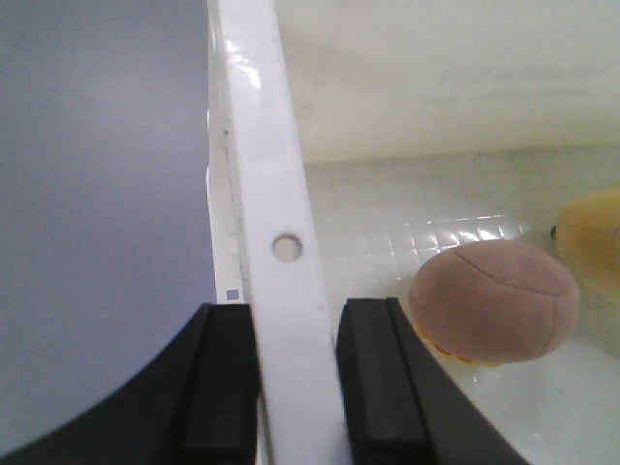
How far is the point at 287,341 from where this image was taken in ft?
0.30

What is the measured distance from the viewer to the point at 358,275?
34.0cm

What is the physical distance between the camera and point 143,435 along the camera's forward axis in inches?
2.63

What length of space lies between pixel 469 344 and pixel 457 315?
0.02 metres

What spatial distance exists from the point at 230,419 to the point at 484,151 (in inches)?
14.50

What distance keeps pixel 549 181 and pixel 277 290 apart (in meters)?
0.36

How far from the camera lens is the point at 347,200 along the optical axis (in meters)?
0.36

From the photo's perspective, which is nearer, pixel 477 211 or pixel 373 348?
pixel 373 348

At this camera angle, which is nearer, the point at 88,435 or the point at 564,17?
the point at 88,435

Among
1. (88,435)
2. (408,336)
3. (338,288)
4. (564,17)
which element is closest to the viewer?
(88,435)

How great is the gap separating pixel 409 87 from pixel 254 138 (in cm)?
20.1

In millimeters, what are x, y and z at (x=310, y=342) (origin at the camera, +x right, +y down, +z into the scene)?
(2, 26, 93)

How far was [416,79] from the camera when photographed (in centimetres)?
28.1

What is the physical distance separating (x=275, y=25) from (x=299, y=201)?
0.166 ft

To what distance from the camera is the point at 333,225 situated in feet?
1.17

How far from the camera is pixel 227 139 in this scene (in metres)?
0.13

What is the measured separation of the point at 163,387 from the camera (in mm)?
79

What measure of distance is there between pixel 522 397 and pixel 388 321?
27.5cm

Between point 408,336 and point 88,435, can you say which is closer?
point 88,435

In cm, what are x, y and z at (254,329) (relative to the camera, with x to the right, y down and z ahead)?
(-0.9, 2.4, 9.5)

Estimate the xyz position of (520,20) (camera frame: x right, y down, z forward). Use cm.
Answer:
(11.3, -9.7, 24.5)

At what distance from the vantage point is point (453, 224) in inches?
14.58

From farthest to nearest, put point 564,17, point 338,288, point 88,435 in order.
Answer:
1. point 338,288
2. point 564,17
3. point 88,435
